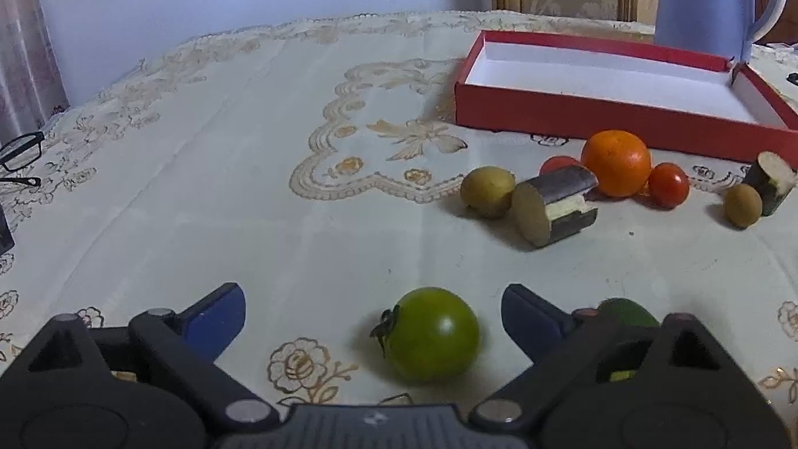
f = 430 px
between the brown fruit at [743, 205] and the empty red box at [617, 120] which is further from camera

The empty red box.

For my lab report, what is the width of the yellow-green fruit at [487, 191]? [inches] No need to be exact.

Approx. 1 in.

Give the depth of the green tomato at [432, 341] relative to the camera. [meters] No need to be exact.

Approx. 0.13 m.

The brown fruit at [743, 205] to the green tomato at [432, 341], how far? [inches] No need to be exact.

Approx. 8 in.

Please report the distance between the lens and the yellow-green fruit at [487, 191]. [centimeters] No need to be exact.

Approx. 21 cm.

